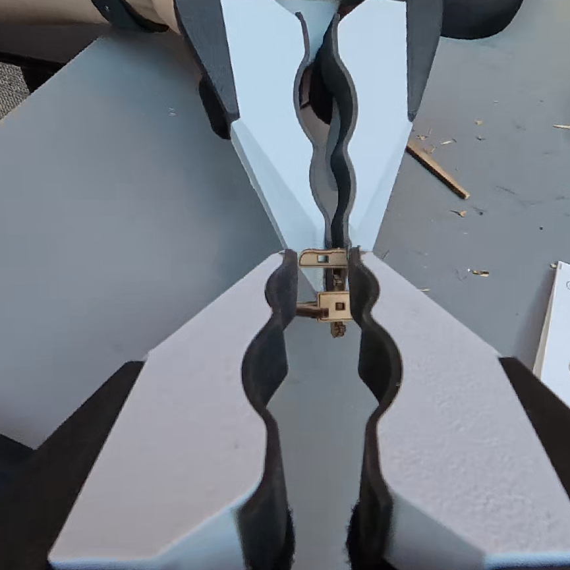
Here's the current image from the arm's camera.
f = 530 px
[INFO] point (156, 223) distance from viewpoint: 24.7 cm
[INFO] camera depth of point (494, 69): 32.4 cm
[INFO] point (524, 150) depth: 28.4 cm
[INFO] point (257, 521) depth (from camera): 7.1 cm
